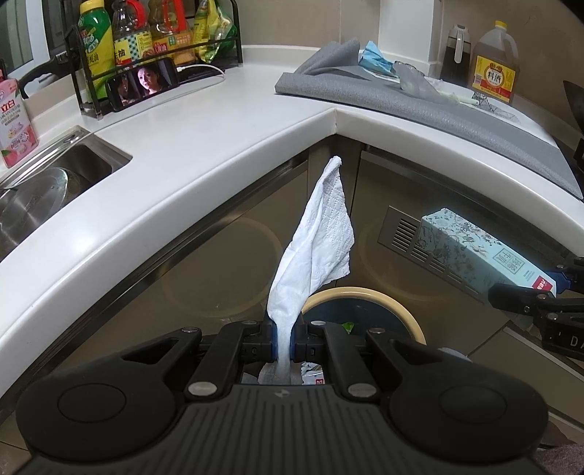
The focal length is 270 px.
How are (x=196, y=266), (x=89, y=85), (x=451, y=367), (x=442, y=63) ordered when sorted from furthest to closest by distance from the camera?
1. (x=442, y=63)
2. (x=89, y=85)
3. (x=196, y=266)
4. (x=451, y=367)

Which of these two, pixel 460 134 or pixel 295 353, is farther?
pixel 460 134

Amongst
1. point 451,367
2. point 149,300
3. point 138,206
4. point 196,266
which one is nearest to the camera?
point 451,367

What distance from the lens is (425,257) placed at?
1.367 feet

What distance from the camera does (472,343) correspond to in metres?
0.44

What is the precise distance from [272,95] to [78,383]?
1.453ft

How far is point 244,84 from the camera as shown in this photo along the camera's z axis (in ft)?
1.53

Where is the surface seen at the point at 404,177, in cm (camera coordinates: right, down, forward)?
(17.3, -9.9, 36.2)

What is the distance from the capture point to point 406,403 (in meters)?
0.05

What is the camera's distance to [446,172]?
11.51 inches

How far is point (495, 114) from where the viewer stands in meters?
0.40

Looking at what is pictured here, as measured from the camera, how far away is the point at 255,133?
0.29 m

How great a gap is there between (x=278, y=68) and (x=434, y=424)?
71.0 centimetres

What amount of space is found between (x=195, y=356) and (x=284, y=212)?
0.31m

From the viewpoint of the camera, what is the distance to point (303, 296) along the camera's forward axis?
128 millimetres

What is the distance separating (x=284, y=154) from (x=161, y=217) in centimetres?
16.2

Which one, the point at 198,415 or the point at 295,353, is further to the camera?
the point at 295,353

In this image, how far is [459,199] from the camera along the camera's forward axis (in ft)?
1.04

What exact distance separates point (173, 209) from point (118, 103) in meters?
0.42

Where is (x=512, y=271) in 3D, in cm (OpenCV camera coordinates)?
(17.2, 2.0, 15.2)

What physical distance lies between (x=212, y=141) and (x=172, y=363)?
0.26 meters

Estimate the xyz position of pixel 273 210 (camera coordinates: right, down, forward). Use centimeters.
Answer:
(-1.6, -4.5, 35.8)

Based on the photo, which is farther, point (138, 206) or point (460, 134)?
point (460, 134)
